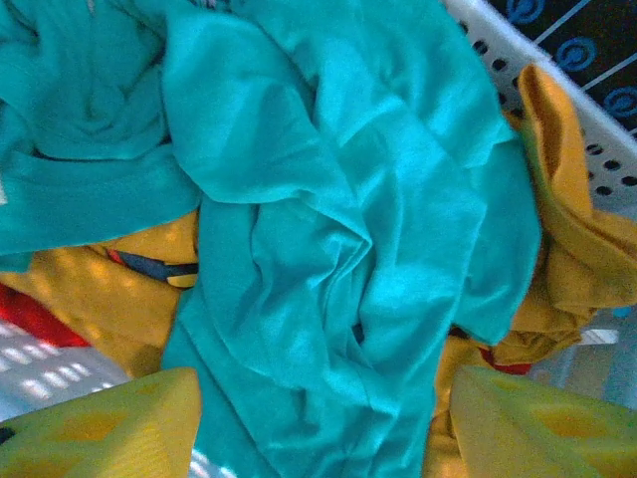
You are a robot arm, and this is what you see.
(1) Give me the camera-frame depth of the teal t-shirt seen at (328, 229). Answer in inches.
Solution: 5.9 inches
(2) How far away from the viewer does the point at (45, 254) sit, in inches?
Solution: 5.6 inches
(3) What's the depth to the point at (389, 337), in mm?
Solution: 159 millimeters
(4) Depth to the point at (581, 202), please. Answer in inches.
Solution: 7.4 inches
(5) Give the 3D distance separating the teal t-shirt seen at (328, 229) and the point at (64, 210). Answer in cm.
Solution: 9.2 centimeters
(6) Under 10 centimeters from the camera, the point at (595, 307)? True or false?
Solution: false
